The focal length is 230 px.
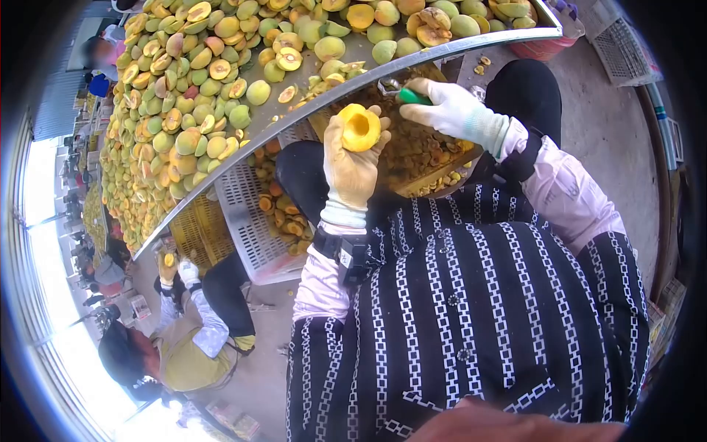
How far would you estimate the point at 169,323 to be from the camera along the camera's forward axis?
0.69 meters

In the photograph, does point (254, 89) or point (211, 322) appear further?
point (211, 322)

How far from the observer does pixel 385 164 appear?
27.84 inches

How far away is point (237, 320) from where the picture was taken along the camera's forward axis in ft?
2.40

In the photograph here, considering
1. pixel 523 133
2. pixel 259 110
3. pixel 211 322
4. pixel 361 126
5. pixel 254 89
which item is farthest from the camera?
pixel 211 322

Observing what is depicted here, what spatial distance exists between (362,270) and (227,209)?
667 millimetres

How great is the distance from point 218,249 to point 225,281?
0.36 m

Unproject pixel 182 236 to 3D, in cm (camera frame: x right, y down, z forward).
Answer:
(-98.4, 8.6, 104.7)

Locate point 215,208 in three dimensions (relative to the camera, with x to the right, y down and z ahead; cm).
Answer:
(-67.4, -6.7, 98.3)

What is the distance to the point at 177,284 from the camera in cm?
83.5

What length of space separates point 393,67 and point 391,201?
9.73 inches

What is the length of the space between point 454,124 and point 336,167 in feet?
0.50

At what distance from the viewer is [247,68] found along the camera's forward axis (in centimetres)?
45.7

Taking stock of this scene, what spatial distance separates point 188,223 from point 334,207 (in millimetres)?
1240

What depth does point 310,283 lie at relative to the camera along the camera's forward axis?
0.31 m

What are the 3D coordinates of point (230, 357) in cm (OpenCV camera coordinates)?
(-50.8, 57.0, 72.5)

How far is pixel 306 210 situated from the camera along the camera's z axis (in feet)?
1.45

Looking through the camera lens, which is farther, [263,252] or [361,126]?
[263,252]

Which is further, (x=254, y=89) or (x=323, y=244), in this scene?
(x=254, y=89)

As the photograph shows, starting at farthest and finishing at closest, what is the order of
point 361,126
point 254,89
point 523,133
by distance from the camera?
point 254,89, point 361,126, point 523,133

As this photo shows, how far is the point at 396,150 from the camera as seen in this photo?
27.30 inches

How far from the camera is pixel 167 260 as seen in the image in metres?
0.80

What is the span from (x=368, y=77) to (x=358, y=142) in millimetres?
140
